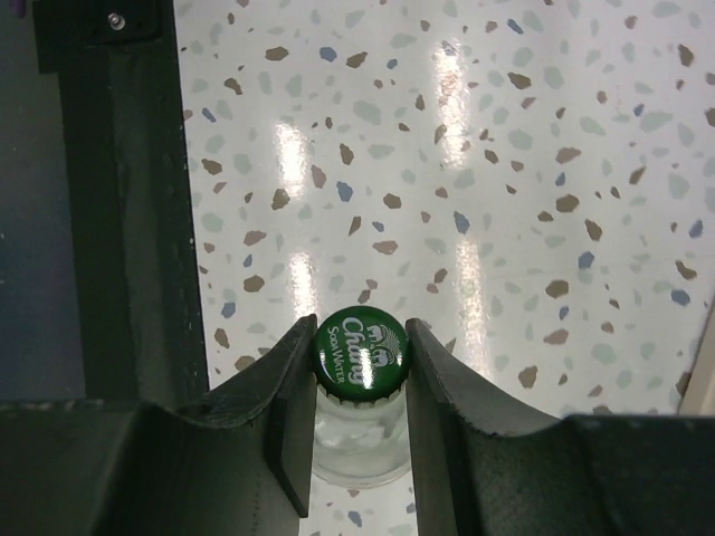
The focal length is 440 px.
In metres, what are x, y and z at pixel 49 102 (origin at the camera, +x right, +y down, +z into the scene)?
(-0.287, -0.157, 0.394)

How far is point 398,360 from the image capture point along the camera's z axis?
10.3 centimetres

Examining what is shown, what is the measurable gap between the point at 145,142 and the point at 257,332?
196mm

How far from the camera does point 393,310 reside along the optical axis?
376 mm

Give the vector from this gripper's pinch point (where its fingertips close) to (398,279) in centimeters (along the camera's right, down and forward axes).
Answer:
(2.9, -1.4, 22.7)

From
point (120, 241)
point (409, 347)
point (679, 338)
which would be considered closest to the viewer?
point (409, 347)

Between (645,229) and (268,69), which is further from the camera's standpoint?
(268,69)

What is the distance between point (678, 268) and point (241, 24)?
16.86 inches

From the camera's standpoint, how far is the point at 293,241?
38.3 centimetres

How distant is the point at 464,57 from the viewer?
371 mm

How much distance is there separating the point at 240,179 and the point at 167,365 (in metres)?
0.177

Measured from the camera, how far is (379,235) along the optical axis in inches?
14.86

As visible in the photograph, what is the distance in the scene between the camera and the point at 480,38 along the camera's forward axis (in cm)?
37.0

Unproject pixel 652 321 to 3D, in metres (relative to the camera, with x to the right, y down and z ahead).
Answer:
(0.237, 0.038, 0.359)

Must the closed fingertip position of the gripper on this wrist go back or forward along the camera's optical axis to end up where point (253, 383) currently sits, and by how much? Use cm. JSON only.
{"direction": "back", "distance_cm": 6.4}

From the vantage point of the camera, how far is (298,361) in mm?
100

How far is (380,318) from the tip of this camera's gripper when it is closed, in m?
0.029

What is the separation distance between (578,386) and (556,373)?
0.021m

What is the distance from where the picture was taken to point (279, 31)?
38.4 centimetres

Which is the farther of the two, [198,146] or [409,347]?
[198,146]

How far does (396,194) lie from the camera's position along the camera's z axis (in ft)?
1.234

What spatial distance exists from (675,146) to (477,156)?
0.528ft

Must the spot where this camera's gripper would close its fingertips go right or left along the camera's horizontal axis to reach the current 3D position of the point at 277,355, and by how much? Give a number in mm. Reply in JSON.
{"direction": "left", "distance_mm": 19}

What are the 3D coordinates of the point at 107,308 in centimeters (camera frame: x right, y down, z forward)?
(-23.2, 3.0, 39.0)

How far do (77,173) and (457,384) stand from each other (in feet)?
1.404

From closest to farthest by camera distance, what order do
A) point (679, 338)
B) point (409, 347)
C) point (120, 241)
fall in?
point (409, 347), point (679, 338), point (120, 241)
